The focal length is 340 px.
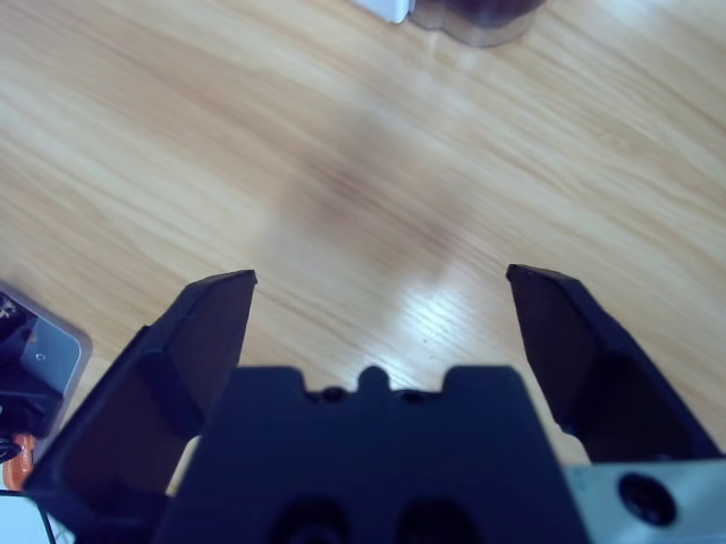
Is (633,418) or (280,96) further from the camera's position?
(280,96)

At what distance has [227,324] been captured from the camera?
0.10 meters

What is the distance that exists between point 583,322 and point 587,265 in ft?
0.51

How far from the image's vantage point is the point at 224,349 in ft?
0.31

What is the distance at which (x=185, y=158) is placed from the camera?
8.33 inches

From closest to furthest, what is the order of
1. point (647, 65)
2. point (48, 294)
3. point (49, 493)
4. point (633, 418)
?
point (49, 493) < point (633, 418) < point (647, 65) < point (48, 294)

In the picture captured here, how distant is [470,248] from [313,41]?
0.16 m

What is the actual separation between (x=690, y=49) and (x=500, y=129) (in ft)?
0.41

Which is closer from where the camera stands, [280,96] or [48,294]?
[280,96]

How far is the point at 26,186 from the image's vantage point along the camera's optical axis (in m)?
0.22

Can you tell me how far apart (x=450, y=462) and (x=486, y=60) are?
22.8 centimetres

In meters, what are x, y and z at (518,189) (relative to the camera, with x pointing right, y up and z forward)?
(0.090, 0.060, 0.206)

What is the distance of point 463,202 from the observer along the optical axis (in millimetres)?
208

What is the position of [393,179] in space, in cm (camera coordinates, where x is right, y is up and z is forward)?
(1.3, 6.7, 20.8)

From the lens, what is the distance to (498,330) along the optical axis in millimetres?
217

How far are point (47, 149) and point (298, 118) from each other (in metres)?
0.17

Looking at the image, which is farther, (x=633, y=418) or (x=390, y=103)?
(x=390, y=103)

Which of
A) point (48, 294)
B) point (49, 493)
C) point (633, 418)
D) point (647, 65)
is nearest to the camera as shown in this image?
point (49, 493)

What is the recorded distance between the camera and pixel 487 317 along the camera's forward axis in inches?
8.51

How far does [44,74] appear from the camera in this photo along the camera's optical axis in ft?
0.68

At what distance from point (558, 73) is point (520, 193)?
72 mm

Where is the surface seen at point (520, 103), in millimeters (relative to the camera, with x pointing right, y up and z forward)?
(88, 110, 200)

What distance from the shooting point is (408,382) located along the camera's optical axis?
0.22m
